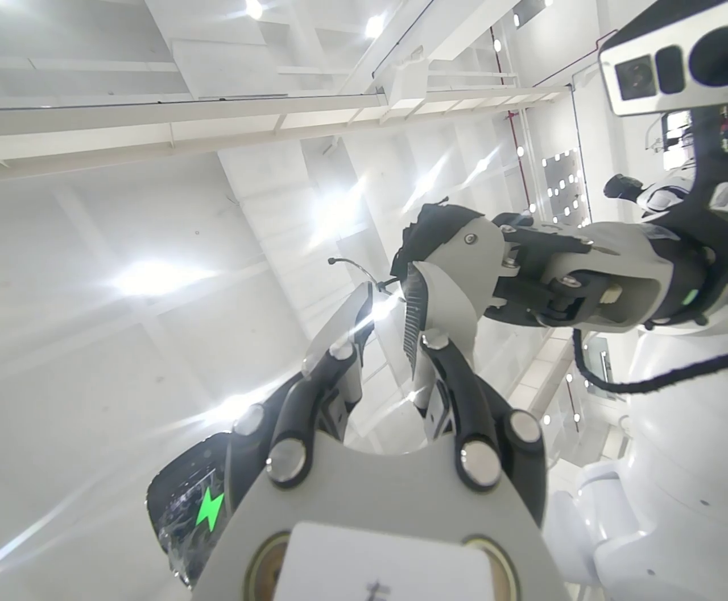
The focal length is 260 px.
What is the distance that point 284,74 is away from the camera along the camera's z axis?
400.3cm

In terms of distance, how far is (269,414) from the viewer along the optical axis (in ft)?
0.23

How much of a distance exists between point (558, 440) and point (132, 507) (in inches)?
320.09

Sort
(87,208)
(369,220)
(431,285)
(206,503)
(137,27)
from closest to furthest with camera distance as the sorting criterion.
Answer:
(431,285) → (206,503) → (137,27) → (87,208) → (369,220)

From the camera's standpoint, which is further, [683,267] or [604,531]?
[604,531]

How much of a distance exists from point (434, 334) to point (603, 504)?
1.232 feet

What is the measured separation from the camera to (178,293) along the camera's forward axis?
4007 mm

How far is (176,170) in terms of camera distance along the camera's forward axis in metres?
3.96

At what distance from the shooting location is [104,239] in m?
3.51

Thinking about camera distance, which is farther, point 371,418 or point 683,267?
point 371,418

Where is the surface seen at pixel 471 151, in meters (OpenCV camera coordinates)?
(2.201, -3.337, 6.518)

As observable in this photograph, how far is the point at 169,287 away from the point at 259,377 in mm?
2113

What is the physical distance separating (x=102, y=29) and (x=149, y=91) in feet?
2.16

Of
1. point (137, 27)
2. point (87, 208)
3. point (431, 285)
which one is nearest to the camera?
point (431, 285)

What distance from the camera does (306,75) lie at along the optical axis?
4.16m

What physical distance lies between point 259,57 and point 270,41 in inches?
13.92

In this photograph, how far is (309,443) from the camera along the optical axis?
0.200ft

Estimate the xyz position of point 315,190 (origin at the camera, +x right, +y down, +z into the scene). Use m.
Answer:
(-1.426, -1.847, 5.152)

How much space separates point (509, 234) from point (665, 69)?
0.07 meters

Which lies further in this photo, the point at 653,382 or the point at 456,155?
the point at 456,155

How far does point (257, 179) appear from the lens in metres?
4.54

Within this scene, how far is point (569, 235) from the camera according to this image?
11.2 centimetres

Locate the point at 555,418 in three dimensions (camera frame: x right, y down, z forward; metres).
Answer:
(4.082, 3.297, 6.104)
